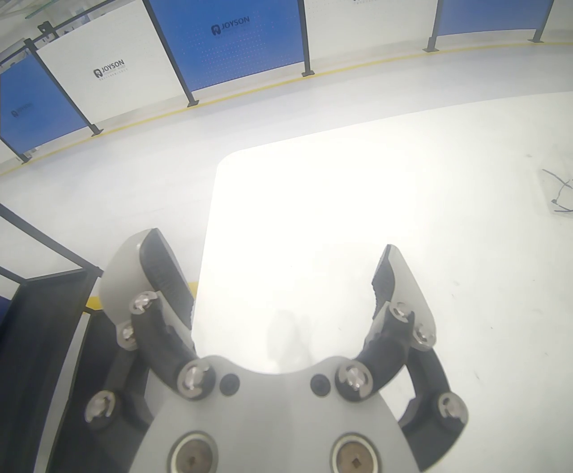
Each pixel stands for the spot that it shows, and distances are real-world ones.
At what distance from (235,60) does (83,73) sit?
181.8 cm

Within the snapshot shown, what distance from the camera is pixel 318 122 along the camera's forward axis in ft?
5.878

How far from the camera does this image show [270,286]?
0.866 ft

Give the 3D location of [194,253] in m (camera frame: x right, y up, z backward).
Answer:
(-0.506, -0.103, -1.281)

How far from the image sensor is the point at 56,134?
9.126ft

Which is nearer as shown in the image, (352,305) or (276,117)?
(352,305)

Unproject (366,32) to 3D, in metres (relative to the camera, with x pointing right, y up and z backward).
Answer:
(0.966, 2.226, -2.187)

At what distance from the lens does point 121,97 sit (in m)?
2.525

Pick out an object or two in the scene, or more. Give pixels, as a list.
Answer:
- zip ties (558, 192)

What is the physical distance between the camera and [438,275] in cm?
23.0

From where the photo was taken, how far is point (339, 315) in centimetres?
22.7

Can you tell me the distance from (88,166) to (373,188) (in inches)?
122.64

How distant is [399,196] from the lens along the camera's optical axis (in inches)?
12.04

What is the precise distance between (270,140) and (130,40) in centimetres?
203.0

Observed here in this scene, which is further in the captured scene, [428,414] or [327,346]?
[327,346]

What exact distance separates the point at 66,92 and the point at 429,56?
14.175 ft

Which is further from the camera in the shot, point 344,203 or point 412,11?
point 412,11

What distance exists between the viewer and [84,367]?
862 mm
